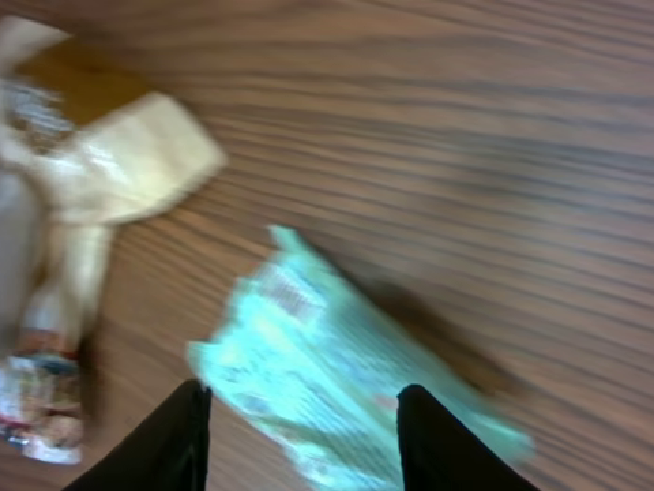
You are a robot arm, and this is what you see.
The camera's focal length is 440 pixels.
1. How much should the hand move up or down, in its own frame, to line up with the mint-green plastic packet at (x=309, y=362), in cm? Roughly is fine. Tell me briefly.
It's 5 centimetres down in the gripper's frame.
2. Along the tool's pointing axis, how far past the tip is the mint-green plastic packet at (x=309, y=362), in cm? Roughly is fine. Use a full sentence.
The fingertips would draw even with the mint-green plastic packet at (x=309, y=362) after a forward move of 8 centimetres.
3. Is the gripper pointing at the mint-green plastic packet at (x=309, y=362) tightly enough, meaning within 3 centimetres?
no
